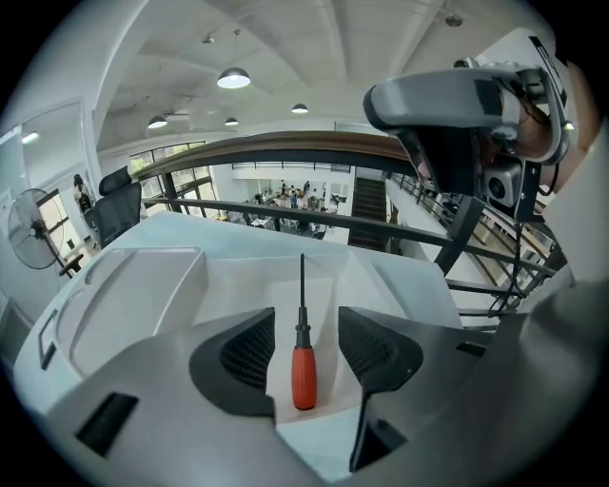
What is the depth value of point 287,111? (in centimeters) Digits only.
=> 443.6
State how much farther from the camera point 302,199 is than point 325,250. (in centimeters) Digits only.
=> 572.3
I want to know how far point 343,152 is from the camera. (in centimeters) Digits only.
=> 30.1
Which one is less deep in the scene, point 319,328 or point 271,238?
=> point 319,328
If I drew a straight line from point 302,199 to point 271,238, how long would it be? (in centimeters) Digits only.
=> 597.1
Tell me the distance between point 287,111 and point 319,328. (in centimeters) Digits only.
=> 672.1
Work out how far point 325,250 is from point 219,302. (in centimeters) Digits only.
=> 22.1
